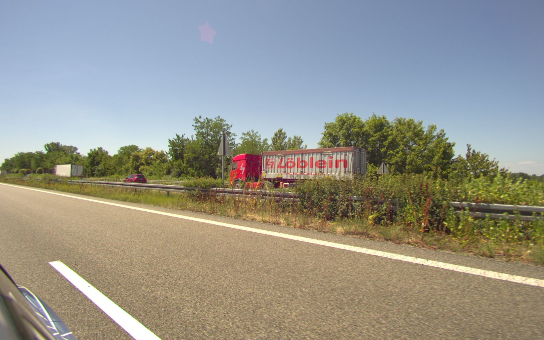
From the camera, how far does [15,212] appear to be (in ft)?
35.8

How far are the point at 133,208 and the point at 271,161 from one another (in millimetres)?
17581

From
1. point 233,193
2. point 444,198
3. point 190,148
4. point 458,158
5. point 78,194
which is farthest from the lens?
point 190,148

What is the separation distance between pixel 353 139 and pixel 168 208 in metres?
25.8

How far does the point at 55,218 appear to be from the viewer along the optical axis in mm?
9599

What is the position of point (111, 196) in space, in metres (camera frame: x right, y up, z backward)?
(-9.25, -1.59, -16.68)

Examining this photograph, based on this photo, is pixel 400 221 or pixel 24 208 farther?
pixel 24 208

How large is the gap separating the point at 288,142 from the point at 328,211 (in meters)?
44.8

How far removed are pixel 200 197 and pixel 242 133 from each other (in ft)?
112

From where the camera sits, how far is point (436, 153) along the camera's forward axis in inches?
1110

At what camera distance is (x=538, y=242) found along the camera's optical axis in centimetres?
471

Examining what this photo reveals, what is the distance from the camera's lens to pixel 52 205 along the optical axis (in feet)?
43.2

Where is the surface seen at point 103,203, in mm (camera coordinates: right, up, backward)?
(-7976, -1634, -13746)

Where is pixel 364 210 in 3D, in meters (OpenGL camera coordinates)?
(2.62, -1.09, -7.69)

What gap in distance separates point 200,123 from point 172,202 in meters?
43.5

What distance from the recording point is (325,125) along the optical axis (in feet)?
119

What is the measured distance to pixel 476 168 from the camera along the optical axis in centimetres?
2602

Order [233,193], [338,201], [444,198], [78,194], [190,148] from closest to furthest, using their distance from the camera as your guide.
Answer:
[444,198]
[338,201]
[233,193]
[78,194]
[190,148]

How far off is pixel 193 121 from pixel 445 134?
41.4 metres

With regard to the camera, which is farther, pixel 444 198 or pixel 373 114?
pixel 373 114

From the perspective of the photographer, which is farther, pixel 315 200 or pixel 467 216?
pixel 315 200

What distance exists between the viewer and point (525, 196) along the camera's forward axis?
226 inches

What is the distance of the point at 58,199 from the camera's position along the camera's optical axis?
1615 cm
